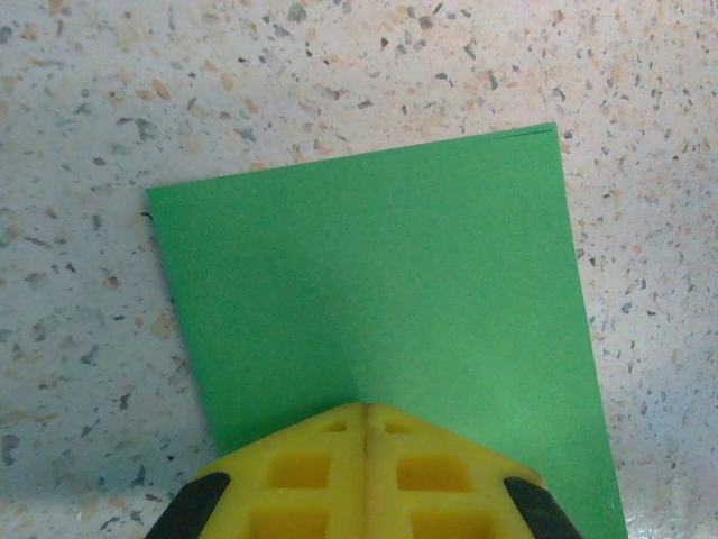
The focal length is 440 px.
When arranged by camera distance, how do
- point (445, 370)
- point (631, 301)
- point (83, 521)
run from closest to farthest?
point (83, 521)
point (445, 370)
point (631, 301)

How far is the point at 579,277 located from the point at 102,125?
0.380 ft

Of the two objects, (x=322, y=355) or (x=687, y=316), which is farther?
(x=687, y=316)

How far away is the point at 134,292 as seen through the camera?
0.247 ft

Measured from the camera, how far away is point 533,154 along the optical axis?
0.358 ft

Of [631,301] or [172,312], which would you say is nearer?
[172,312]

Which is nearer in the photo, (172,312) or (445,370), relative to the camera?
(172,312)

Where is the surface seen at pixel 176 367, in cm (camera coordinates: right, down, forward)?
(-3.3, 1.8, 7.9)

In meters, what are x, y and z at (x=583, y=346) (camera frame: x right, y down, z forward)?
(0.063, 0.022, 0.121)

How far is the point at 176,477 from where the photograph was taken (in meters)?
0.080

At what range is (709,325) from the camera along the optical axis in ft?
0.482

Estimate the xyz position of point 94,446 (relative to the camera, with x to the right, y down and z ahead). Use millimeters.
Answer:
(-45, 31, 74)

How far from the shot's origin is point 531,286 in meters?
0.112

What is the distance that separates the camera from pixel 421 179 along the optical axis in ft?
0.316

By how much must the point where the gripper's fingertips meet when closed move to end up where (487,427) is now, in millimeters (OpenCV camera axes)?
(31, 5, 16)

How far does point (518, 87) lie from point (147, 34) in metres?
0.082

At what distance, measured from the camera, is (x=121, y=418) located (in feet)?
0.249

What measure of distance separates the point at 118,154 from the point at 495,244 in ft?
0.269

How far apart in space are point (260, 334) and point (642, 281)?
11.5 cm

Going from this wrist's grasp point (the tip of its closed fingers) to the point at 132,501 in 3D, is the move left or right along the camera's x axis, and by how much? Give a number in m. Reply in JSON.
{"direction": "left", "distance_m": 0.042}

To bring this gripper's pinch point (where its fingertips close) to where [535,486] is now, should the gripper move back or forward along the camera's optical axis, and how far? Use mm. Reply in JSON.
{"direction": "back", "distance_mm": 31}

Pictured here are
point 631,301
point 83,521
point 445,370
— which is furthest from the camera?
point 631,301

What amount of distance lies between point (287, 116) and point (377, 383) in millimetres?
59

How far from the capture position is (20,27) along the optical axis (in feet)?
0.218

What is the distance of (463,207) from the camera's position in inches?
3.99

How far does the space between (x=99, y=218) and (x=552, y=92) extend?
107mm

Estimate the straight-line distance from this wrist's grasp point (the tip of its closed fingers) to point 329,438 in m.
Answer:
0.020
